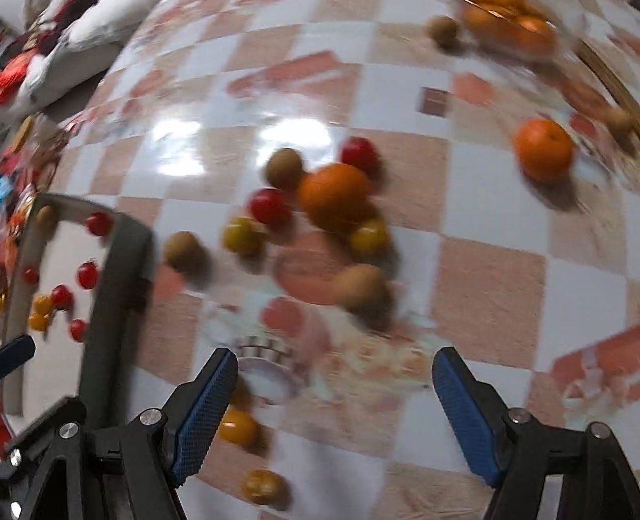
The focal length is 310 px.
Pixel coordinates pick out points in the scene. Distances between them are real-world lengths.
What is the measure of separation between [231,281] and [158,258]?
0.223 ft

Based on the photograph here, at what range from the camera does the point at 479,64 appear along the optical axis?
0.178 m

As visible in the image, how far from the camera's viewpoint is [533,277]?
5.61 inches

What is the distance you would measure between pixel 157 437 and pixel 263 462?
118 mm

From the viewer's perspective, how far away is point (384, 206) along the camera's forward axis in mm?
173

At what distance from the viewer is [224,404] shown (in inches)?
3.87

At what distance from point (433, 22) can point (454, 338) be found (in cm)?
22.3

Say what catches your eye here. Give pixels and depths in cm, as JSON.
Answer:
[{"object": "bench", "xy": [489, 280], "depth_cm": 14.9}, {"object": "large orange", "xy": [336, 196], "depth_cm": 14.6}]

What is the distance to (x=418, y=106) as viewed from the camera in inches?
7.18

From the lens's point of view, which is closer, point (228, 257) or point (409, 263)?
point (409, 263)

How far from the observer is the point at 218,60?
24.6cm

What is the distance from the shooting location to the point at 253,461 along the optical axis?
6.23 inches

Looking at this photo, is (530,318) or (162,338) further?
(162,338)

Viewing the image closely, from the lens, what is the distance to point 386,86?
19.2 cm

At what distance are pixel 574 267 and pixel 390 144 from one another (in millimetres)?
134

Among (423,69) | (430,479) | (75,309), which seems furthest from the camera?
(75,309)

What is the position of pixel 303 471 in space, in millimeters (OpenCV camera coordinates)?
(-11, 120, 150)

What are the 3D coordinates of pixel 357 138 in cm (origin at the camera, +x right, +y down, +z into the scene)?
(2.1, -6.9, 16.7)
